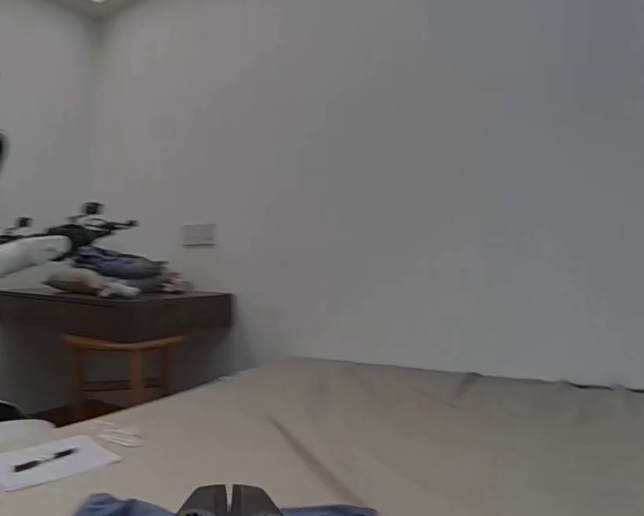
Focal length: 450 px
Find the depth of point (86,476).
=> Close to 0.583 m.
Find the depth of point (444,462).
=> Close to 0.763 m.
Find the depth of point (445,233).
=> Close to 1.517 m.
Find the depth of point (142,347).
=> Close to 1.327 m.
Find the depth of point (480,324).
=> Close to 1.460 m.
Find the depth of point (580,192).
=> Close to 1.345 m.
